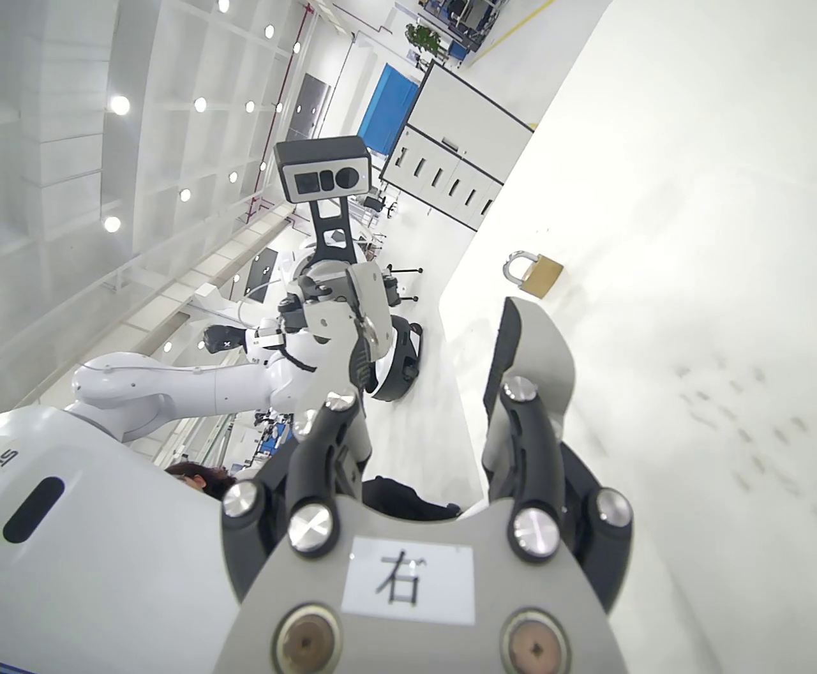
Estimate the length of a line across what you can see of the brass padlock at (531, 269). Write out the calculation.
Real span ≈ 4.1 cm
Edge pixels: (522, 289), (539, 254)
Span in pixels = √((539 - 522)² + (289 - 254)²) = 39 px
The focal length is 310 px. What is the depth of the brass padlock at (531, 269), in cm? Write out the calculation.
Depth = focal length × real span / span in pixels = 310 × 4.1 / 39 = 32.6 cm
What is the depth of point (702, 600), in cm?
13.1
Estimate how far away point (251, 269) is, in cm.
553.7
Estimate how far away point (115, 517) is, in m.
0.306
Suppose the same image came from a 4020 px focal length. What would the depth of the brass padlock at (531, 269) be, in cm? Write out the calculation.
Depth = focal length × real span / span in pixels = 4020 × 4.1 / 39 = 422.6 cm
